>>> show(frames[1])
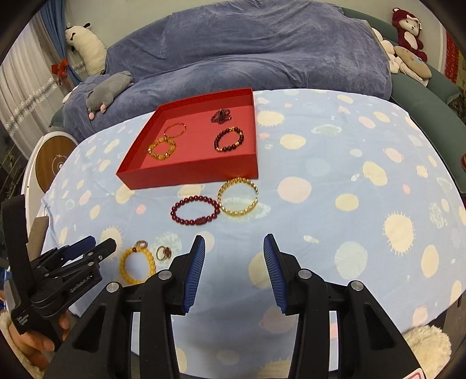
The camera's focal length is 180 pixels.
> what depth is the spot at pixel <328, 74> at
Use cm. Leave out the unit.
67.5
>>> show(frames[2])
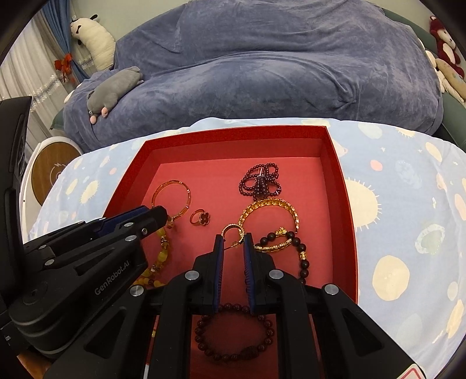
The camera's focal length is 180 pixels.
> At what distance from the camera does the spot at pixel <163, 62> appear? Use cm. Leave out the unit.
91.4
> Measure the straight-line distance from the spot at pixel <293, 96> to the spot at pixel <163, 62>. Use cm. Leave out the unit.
95.4
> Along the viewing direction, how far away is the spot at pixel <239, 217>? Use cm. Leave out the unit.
18.6
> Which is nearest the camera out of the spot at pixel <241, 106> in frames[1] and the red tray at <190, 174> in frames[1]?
red tray at <190, 174> in frames[1]
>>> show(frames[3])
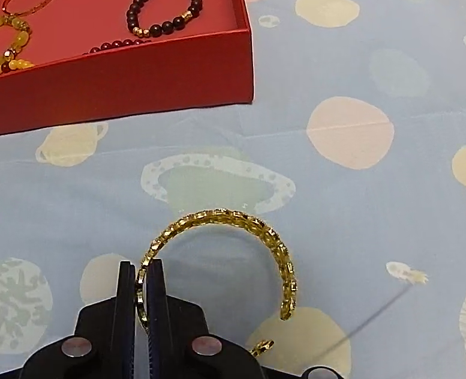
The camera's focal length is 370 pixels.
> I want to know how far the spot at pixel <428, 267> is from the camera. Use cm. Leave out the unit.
15.3
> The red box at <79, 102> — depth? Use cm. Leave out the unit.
18.5
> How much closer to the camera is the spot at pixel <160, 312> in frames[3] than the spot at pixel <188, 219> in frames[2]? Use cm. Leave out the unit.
10.5
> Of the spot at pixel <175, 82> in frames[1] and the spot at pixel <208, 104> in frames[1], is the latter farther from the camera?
No
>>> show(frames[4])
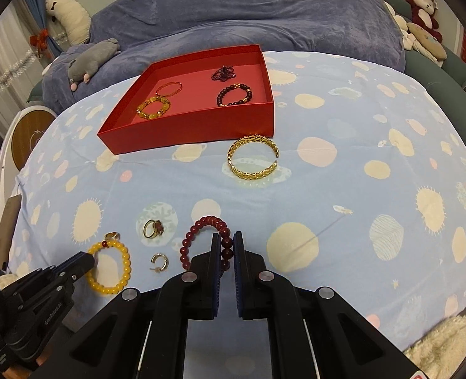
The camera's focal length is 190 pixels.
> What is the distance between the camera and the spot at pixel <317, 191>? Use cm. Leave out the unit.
18.0
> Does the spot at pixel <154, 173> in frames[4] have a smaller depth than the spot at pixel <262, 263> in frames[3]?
No
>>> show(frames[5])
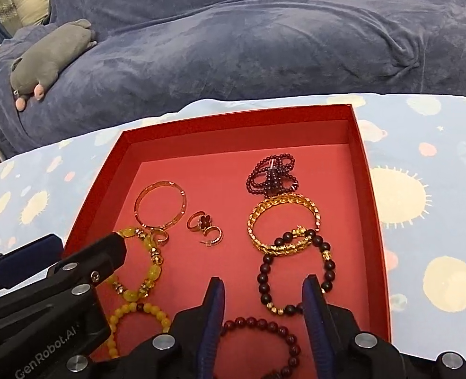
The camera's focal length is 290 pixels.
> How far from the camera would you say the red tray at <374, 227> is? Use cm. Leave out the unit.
16.5
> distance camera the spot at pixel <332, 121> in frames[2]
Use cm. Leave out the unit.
24.6
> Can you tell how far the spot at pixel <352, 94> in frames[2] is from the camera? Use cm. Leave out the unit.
49.2
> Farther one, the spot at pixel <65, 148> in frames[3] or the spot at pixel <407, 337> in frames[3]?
spot at pixel <65, 148> in frames[3]
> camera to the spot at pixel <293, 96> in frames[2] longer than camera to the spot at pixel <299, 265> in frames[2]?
Yes
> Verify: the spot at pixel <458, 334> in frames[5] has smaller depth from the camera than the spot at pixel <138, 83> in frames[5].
Yes
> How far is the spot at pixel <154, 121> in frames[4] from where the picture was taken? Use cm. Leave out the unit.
20.5
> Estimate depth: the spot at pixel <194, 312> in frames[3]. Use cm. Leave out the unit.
9.7
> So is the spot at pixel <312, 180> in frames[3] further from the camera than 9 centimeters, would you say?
Yes
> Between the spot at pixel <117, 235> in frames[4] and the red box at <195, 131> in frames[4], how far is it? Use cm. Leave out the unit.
15.1
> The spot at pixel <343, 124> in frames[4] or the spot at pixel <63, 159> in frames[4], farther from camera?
spot at pixel <63, 159> in frames[4]
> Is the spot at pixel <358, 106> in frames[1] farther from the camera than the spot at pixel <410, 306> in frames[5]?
Yes
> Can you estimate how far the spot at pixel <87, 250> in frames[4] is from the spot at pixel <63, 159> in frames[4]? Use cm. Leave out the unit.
26.0
